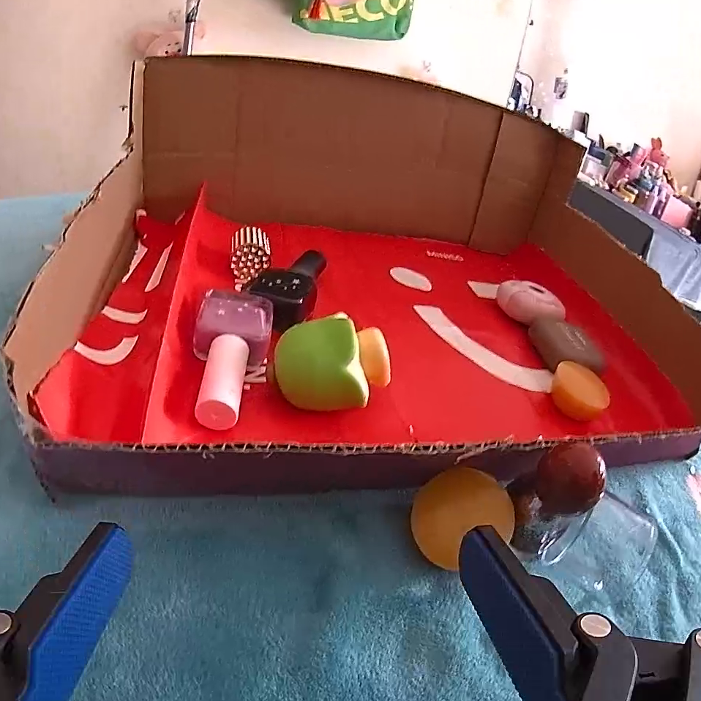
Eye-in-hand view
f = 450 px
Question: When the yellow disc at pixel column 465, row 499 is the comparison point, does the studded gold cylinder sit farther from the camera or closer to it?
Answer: Farther

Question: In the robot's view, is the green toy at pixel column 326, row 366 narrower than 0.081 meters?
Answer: Yes

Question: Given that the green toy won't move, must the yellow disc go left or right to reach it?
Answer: Left

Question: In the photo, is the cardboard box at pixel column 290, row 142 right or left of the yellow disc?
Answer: Left

